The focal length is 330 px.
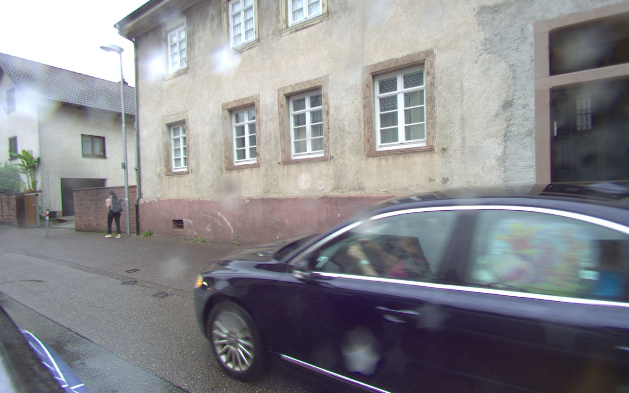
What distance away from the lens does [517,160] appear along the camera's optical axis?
4965 millimetres

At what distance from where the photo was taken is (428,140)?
5868mm

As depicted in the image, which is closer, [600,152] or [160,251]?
[600,152]

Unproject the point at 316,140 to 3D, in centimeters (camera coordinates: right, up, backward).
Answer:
(16, 126, -773)

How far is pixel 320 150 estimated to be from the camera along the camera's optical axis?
25.5 feet

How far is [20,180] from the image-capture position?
18788 mm

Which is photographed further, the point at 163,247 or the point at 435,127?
the point at 163,247

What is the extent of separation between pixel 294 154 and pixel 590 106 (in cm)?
576

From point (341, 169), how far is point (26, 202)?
17.5 m

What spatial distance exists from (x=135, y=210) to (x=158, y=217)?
1192 millimetres

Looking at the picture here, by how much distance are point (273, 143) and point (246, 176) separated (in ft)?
3.80

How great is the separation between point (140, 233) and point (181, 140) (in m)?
3.62

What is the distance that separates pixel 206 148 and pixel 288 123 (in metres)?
2.86

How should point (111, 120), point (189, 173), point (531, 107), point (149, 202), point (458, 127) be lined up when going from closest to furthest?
point (531, 107), point (458, 127), point (189, 173), point (149, 202), point (111, 120)

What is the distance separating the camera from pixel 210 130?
353 inches

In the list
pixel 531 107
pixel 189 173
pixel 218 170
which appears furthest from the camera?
pixel 189 173

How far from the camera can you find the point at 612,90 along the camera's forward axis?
5.75 m

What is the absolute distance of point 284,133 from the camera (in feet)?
24.7

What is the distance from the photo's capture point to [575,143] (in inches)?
237

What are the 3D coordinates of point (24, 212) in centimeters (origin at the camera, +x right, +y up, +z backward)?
(-1425, -82, -1631)

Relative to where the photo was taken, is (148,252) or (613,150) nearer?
(613,150)

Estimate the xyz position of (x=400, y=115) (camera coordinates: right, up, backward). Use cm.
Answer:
(172, 148, -619)

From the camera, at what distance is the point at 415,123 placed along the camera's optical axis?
19.7 feet
